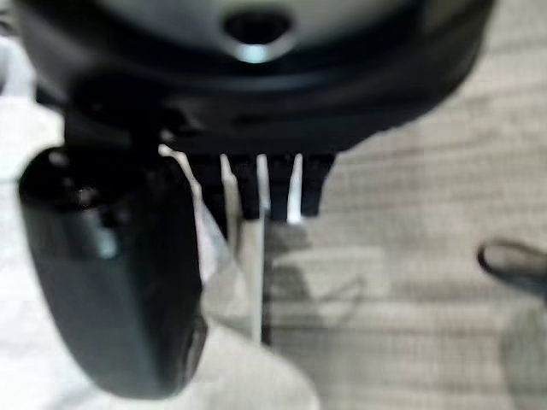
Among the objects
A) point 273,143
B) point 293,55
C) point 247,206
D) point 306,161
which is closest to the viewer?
point 293,55

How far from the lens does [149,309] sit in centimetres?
7.2

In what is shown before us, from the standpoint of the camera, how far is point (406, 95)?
0.053 metres

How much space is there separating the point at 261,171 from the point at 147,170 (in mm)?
87

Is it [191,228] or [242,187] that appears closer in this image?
[191,228]

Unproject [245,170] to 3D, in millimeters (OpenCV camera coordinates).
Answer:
(-13, -21, 122)

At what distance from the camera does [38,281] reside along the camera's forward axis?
6.1 cm

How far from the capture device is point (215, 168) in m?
0.121

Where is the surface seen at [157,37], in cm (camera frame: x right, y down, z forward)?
(-2.1, -3.1, 4.6)

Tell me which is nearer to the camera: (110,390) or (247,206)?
(110,390)

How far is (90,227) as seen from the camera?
2.27 inches

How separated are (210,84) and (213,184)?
84mm

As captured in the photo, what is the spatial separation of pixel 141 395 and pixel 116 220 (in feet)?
0.215

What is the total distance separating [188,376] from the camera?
0.097 metres

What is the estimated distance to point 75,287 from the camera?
6.2 centimetres

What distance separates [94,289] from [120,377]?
1.51 inches

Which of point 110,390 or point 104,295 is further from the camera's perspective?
point 110,390

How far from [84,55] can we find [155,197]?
1.30 inches

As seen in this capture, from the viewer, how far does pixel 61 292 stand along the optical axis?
0.207 ft

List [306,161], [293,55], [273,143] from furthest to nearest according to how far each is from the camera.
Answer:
[306,161] > [273,143] > [293,55]

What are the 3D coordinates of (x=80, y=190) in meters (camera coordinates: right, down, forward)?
(-0.044, -0.005, 0.059)

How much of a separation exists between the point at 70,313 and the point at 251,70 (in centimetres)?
7.4

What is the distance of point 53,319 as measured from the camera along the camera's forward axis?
69mm
